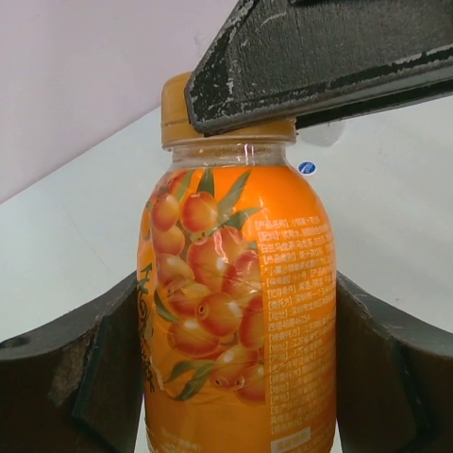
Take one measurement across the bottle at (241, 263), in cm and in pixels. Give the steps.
Physical span ≈ 5.8 cm
Edge pixels: (138, 263), (334, 263)
Span in pixels = 334 − 138 = 196 px
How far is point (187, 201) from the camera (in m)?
0.101
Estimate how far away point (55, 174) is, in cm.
66.8
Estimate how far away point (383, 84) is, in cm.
8.2
